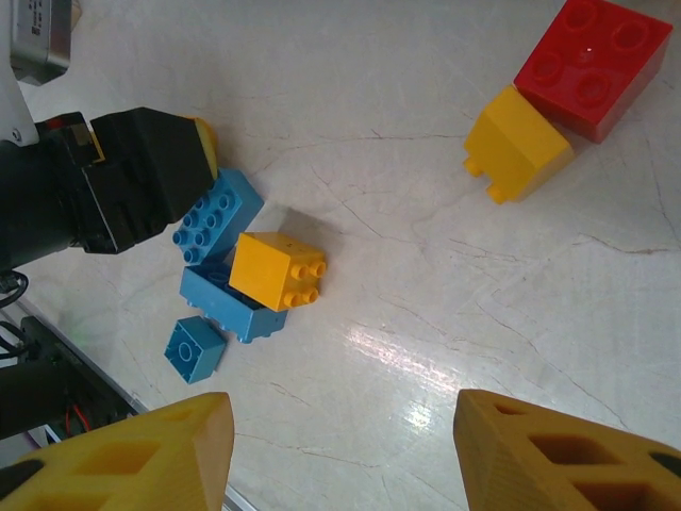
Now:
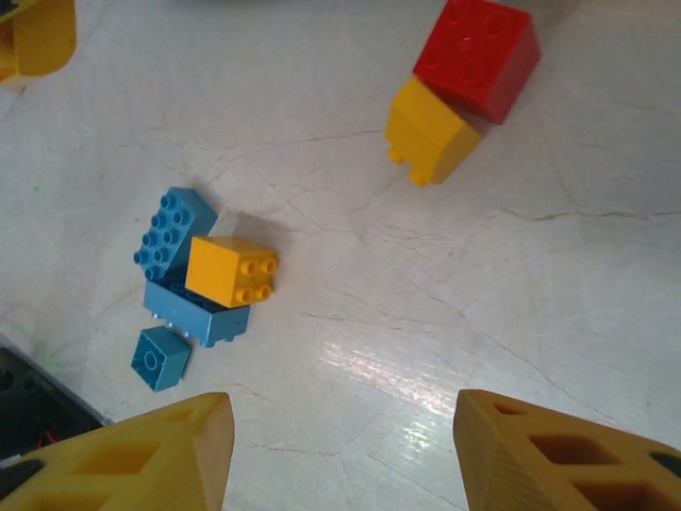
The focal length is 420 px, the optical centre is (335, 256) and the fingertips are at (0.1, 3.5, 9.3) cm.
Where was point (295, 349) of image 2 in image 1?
[339, 357]
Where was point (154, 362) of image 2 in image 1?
[189, 354]
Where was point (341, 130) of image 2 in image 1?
[409, 131]
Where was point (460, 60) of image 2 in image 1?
[575, 73]
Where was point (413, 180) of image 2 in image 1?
[490, 195]
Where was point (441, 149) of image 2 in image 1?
[536, 169]
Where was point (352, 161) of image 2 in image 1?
[420, 166]
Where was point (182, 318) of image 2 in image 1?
[220, 311]
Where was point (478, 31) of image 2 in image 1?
[604, 42]
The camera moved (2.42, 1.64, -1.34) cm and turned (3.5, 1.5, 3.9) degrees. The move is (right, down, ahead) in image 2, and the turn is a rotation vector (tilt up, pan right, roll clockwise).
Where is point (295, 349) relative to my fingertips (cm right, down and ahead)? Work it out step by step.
In image 1: (339, 357)
Lens distortion: small
Without the rotation = (339, 357) rotated by (-3.5, -1.5, -3.9) degrees = (336, 384)
Disparity in x = 336 - 295 = 41 px
Pixels from centre = 336 - 335 = 1 px
Depth = (focal length × move right - pixels from centre × move ahead) / disparity = (420 × 2.42 - 1 × (-1.34)) / 41 = (1016.4 - (-1.34)) / 41 = 1017.74 / 41 = 24.8 cm
Right of the camera = (x - centre x) × depth / focal length = (295 - 335) × 24.8 / 420 = -2.4 cm
Down from the camera = (y - centre y) × depth / focal length = (349 - 256) × 24.8 / 420 = 5.5 cm
Offset = (right, down, depth) - fingertips = (-2.4, 5.5, 24.8) - (0.1, 3.5, 9.3) = (-2.5, 2.0, 15.5) cm
Would closing now pinch that exact spot? no
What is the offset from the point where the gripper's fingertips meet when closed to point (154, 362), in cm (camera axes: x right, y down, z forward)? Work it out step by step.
In image 1: (189, 354)
Lens distortion: small
Without the rotation = (189, 354) rotated by (-3.5, -1.5, -3.9) degrees = (182, 393)
Disparity in y = 393 - 362 = 31 px
Pixels from centre = 393 - 256 = 137 px
Depth = (focal length × move down - pixels from centre × move ahead) / disparity = (420 × 1.64 - 137 × (-1.34)) / 31 = (688.8 - (-183.58)) / 31 = 872.38 / 31 = 28.1 cm
Right of the camera = (x - centre x) × depth / focal length = (154 - 335) × 28.1 / 420 = -12.1 cm
Down from the camera = (y - centre y) × depth / focal length = (362 - 256) × 28.1 / 420 = 7.1 cm
Offset = (right, down, depth) - fingertips = (-12.1, 7.1, 28.1) - (0.1, 3.5, 9.3) = (-12.2, 3.6, 18.8) cm
Would closing now pinch that exact spot? no
